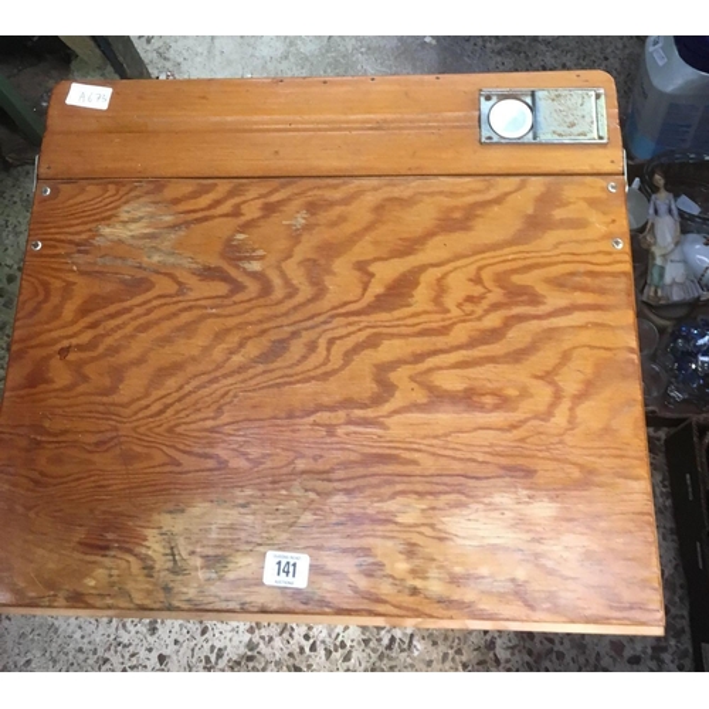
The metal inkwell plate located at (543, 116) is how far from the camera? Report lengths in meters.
The camera sees the metal inkwell plate located at (543, 116) at a depth of 1.047 metres.
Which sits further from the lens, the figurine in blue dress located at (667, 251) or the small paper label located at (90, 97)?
Depth comparison of the small paper label located at (90, 97) and the figurine in blue dress located at (667, 251): the farther is the figurine in blue dress.
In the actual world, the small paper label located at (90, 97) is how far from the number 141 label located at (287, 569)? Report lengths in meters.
The distance from the small paper label located at (90, 97) to the number 141 label located at (287, 569) is 0.529 metres.
